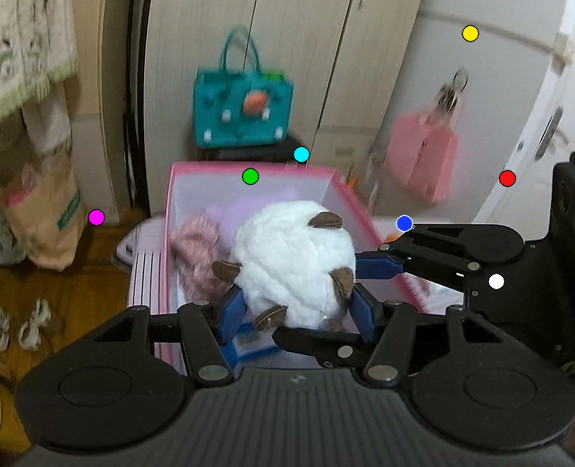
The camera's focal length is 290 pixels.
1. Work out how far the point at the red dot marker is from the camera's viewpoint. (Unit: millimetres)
745
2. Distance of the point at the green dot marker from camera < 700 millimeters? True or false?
True
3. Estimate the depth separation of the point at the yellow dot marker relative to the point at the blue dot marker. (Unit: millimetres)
200
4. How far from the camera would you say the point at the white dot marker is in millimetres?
117
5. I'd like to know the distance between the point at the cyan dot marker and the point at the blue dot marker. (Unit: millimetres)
532
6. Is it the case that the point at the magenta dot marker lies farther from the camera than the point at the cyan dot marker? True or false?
True
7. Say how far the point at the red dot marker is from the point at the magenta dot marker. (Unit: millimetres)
1660
